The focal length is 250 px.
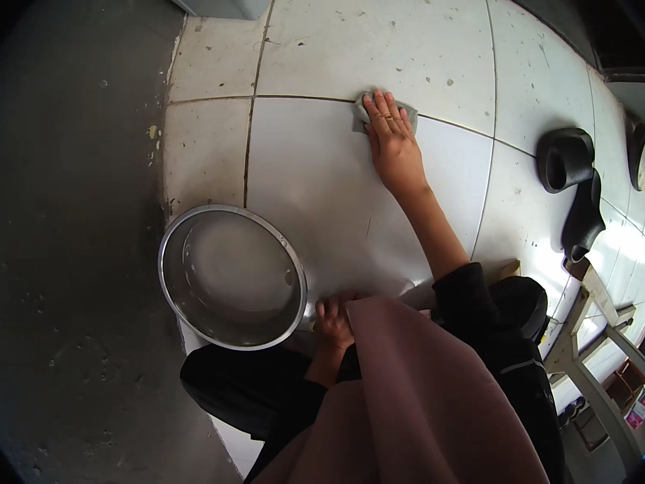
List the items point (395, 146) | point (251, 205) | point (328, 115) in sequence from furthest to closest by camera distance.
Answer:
point (251, 205) > point (328, 115) > point (395, 146)

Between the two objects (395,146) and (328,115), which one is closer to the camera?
(395,146)

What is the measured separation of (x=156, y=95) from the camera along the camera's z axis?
11.00 inches

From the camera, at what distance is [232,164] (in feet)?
1.149

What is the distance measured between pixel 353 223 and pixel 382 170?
9.5 centimetres

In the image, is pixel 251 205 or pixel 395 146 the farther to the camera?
pixel 251 205

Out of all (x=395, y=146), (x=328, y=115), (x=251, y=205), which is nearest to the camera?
(x=395, y=146)

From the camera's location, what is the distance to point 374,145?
12.66 inches

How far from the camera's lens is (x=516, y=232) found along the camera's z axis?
375 mm

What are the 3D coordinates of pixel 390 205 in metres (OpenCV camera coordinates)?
(0.106, -0.057, 0.375)

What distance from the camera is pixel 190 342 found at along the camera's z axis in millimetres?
473

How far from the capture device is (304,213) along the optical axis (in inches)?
14.64

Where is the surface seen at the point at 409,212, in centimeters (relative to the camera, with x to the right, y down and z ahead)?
(11.6, -4.0, 31.4)

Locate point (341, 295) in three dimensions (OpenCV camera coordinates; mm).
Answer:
(30, 85, 391)

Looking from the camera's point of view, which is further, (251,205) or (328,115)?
(251,205)

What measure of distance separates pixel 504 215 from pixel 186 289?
1.879 feet

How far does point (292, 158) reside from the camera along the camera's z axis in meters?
0.349

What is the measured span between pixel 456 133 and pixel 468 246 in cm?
19.6

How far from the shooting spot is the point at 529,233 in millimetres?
375

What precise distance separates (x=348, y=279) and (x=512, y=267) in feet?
1.105

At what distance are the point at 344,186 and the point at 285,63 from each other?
8.46 inches

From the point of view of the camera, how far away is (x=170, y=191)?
36.2cm

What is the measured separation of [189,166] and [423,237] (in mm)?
371
